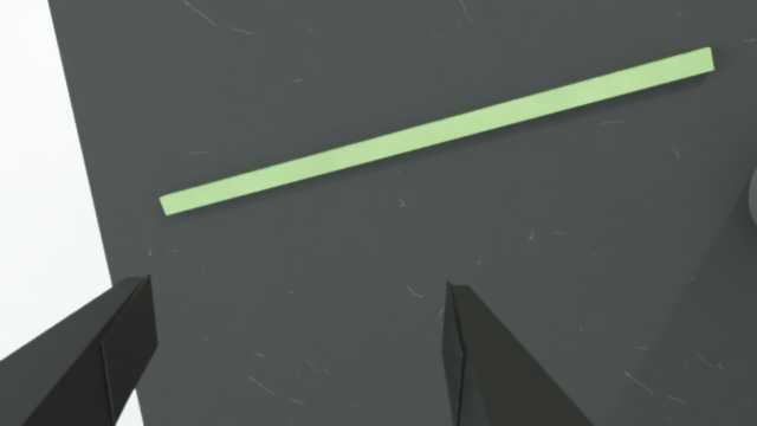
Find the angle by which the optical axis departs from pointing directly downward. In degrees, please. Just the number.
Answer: 19
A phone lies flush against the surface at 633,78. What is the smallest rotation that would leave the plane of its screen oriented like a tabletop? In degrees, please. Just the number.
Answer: 0
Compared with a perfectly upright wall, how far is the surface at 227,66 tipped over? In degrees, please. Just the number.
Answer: 90
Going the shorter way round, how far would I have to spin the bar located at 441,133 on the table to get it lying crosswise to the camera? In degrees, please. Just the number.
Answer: 17
